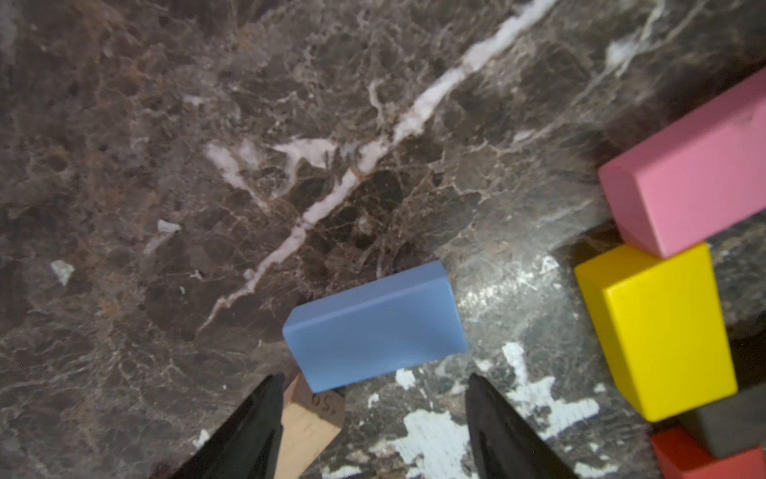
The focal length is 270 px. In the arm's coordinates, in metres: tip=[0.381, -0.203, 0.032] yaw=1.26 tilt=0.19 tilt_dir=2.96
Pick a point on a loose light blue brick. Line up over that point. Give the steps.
Loose light blue brick: pixel (373, 328)
Where the gripper would land: (375, 382)
Error right in the image ≈ -0.001 m
Error up in the image ≈ 0.022 m
Image right, in the arm's axes = (cos(yaw), sin(yaw)) = (cos(1.26), sin(1.26)) = (0.306, 0.952)
Image up, in the arm's axes = (-sin(yaw), cos(yaw)) = (-0.952, 0.306)
Move = error right × image right + error up × image up = -0.001 × (0.306, 0.952) + 0.022 × (-0.952, 0.306) = (-0.021, 0.006) m
New position = tip + move = (0.381, -0.203) + (-0.021, 0.006) = (0.360, -0.197) m
Length of the move = √((-0.021)² + 0.006²) = 0.022 m
Lined up before the move (within 0.02 m)? 0.022 ≥ 0.02, so no
